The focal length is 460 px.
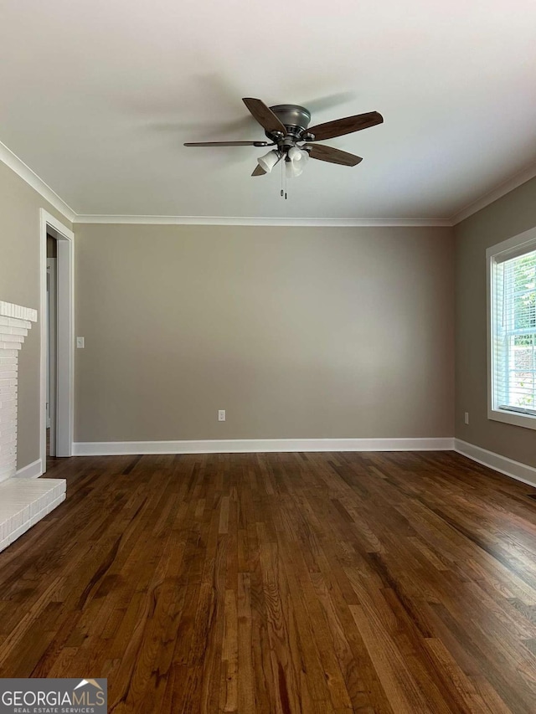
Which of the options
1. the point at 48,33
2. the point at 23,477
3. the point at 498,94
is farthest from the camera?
the point at 23,477

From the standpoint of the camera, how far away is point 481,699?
1.39 meters

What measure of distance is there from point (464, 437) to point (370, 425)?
3.29ft

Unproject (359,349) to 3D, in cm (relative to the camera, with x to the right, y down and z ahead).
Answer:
(104, -9, 526)

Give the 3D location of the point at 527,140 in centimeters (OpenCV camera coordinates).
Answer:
(183, -153, 326)

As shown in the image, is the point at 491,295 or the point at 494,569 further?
the point at 491,295

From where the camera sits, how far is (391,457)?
4871 mm

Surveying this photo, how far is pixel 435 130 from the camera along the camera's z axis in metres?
3.10

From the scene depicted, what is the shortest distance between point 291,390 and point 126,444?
191cm

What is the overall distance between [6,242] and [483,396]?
14.7ft

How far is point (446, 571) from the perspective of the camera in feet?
7.34

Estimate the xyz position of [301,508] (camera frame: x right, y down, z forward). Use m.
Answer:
(0.23, 1.04, 3.17)

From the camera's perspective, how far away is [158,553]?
7.97ft

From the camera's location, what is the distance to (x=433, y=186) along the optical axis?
166 inches

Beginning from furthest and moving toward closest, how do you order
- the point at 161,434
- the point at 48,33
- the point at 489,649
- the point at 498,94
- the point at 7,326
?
the point at 161,434 → the point at 7,326 → the point at 498,94 → the point at 48,33 → the point at 489,649

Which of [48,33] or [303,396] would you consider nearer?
[48,33]

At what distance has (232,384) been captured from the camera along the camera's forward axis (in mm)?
5148

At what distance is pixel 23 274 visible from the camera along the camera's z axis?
12.5 ft

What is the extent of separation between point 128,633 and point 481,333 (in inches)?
164

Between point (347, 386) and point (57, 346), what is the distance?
321 cm

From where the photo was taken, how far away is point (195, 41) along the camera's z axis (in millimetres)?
2221

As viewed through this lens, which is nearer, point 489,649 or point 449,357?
point 489,649

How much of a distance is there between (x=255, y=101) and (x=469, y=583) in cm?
250
